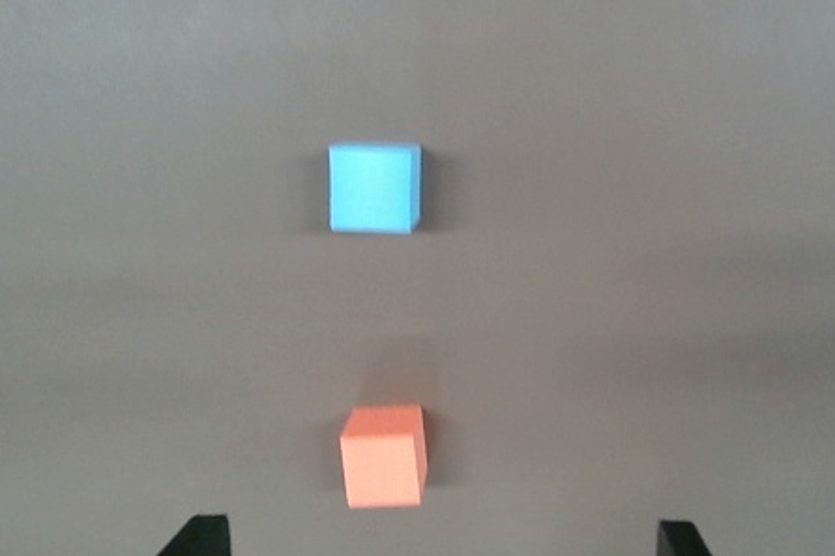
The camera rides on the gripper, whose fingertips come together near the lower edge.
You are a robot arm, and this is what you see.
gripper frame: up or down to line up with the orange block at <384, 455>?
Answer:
down
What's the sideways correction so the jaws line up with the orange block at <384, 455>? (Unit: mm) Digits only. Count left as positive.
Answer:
78
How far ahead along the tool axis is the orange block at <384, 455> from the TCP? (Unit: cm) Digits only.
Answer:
41.4
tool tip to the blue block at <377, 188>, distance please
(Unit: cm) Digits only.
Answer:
39.6
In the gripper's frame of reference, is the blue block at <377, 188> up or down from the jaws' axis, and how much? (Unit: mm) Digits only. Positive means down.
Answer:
-78
